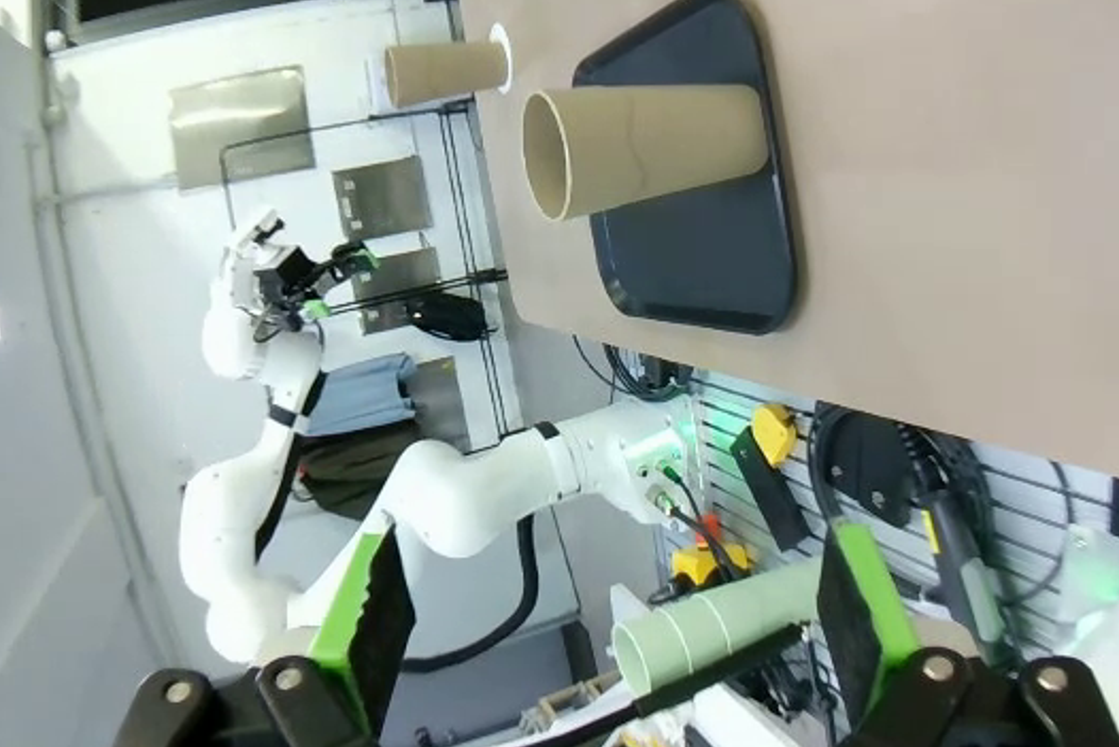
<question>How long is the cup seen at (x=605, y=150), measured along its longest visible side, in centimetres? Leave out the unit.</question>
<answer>16.6</answer>
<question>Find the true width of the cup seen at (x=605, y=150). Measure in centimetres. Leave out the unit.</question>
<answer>7.2</answer>
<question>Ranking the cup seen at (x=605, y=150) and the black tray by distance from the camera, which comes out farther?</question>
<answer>black tray</answer>
